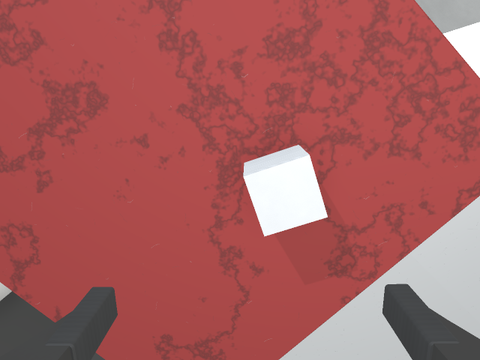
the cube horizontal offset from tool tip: 3cm right
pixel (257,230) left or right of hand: Right
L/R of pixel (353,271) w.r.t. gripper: Right
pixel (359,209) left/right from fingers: 12cm right
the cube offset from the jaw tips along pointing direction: 17cm
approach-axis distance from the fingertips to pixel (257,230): 23cm
